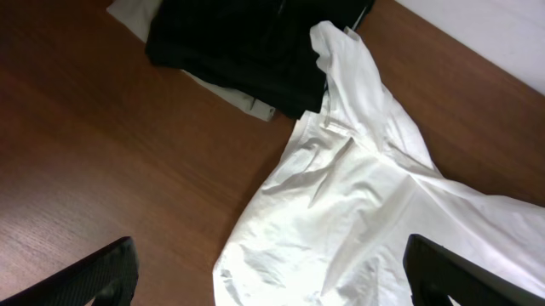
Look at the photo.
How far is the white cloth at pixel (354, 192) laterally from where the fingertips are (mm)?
Roughly 121 mm right for the white cloth at pixel (354, 192).
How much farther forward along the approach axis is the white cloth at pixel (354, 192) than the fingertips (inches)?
10.8 in forward.
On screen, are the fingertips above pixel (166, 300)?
Yes.
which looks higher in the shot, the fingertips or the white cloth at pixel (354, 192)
The white cloth at pixel (354, 192) is higher in the shot.
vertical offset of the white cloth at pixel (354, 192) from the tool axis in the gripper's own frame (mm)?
The up/down move of the end effector in its own frame that lines it up with the white cloth at pixel (354, 192) is 161 mm down.
